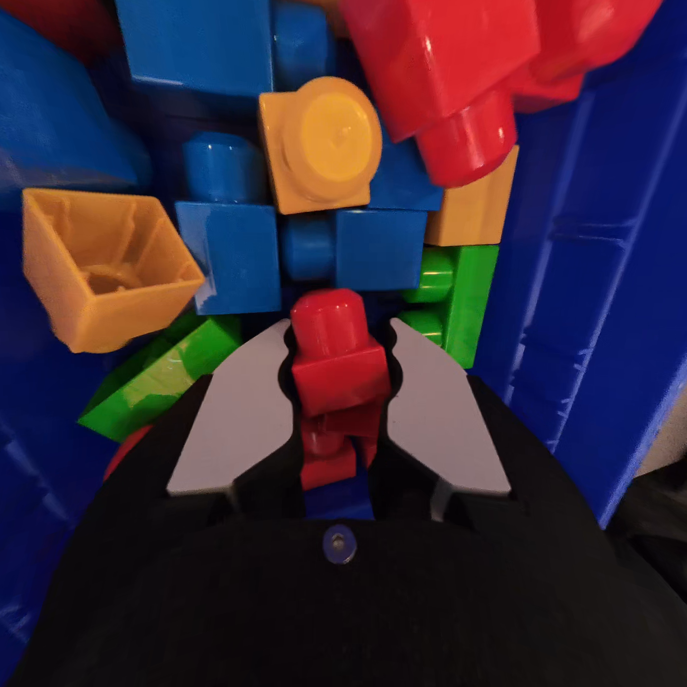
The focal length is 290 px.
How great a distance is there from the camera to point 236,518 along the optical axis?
0.065m

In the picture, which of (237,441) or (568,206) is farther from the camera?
(568,206)

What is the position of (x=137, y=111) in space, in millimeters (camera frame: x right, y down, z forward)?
(-73, -82, 101)

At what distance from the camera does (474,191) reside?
117 millimetres

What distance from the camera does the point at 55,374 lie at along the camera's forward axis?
0.103 m

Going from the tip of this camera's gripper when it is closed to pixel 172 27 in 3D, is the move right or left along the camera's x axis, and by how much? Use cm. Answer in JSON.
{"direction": "left", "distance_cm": 4.3}

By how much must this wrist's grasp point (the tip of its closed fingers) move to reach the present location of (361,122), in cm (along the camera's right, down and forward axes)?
(0.6, -4.6, -7.0)

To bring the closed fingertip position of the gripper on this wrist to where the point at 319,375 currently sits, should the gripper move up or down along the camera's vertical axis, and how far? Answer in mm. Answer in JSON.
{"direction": "down", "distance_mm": 20}

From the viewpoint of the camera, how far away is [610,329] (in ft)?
0.339

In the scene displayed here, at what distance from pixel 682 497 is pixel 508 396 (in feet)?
1.732

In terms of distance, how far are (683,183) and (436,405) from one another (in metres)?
0.093

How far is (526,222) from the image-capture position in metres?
0.121

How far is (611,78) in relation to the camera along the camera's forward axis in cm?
8.9

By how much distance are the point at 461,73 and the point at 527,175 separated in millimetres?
65

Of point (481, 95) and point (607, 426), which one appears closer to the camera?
point (481, 95)

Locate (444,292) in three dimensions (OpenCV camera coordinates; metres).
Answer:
(0.048, -0.024, 0.137)

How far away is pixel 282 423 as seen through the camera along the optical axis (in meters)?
0.076

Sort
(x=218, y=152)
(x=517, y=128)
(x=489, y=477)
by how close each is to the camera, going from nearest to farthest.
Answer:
1. (x=489, y=477)
2. (x=218, y=152)
3. (x=517, y=128)

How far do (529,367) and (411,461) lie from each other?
99 millimetres

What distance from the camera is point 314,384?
9.5 cm

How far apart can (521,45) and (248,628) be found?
0.131 meters

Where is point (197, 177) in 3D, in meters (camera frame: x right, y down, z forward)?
(-0.047, -0.054, 0.093)

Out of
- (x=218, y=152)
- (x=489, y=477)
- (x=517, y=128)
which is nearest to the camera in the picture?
(x=489, y=477)

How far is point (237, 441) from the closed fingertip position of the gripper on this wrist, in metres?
0.083

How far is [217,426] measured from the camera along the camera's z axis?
0.075 metres

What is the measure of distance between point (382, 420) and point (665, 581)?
67.0 cm
